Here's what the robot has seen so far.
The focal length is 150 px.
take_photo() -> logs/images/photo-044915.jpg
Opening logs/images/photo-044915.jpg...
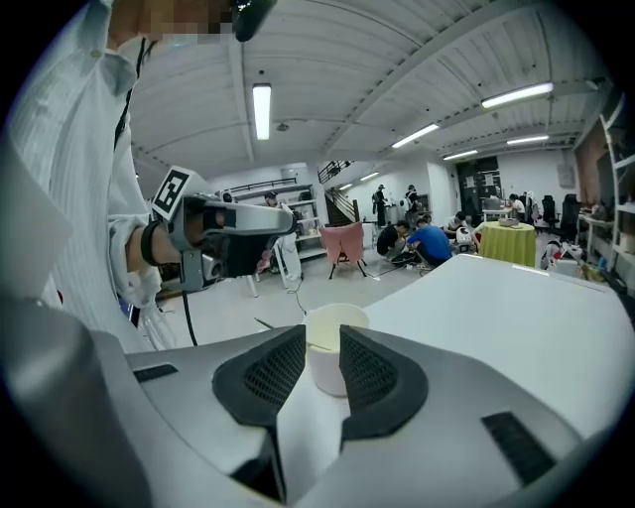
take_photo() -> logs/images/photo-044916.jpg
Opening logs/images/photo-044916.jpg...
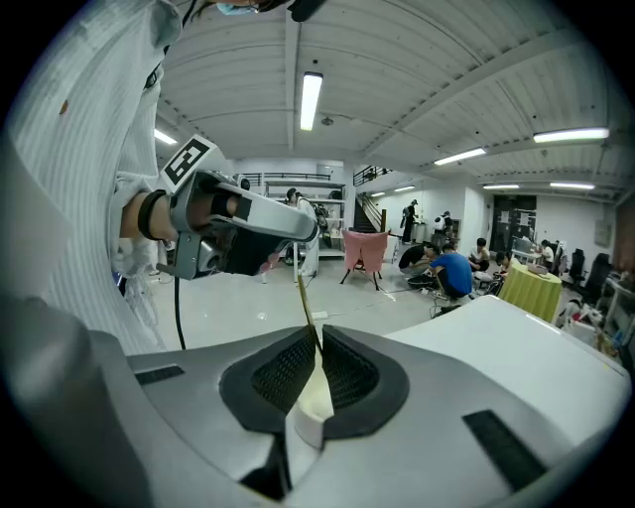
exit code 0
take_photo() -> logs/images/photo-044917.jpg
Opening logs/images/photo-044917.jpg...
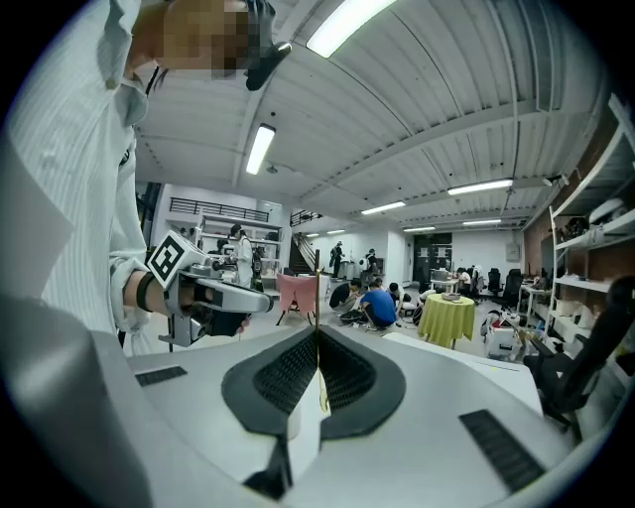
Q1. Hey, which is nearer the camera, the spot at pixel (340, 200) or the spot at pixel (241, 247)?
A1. Going with the spot at pixel (241, 247).

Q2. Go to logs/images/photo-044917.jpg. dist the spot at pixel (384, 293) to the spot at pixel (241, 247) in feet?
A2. Around 8.3 feet, point to point.

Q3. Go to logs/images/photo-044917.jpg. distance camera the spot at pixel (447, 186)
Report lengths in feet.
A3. About 8.8 feet from the camera.

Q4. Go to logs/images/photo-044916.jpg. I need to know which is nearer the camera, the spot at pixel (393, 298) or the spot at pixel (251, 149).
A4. The spot at pixel (393, 298) is closest.

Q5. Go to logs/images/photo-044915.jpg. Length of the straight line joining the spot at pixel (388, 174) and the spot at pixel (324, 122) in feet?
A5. They're about 10.7 feet apart.

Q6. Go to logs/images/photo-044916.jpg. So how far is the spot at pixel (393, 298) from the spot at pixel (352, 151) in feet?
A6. About 12.6 feet.

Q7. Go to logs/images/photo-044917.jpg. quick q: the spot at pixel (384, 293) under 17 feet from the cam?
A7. yes

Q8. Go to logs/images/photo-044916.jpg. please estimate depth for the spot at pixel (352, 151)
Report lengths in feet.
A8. Around 11.9 feet.

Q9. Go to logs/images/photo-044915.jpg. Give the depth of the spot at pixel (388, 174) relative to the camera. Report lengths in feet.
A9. Depth: 15.6 feet.

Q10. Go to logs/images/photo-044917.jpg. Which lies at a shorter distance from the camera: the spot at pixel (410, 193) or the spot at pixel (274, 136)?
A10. The spot at pixel (274, 136), I think.

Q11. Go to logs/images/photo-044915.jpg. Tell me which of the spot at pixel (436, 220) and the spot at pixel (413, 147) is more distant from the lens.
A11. Probably the spot at pixel (436, 220).

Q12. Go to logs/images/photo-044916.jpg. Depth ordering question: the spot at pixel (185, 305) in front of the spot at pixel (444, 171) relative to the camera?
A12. yes

